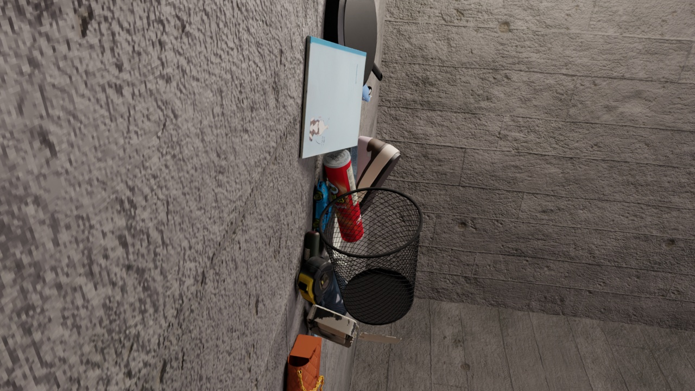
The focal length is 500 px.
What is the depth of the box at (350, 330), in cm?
98.7
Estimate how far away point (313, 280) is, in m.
0.835
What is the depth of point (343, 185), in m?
0.965
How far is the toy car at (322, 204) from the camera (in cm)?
95.7
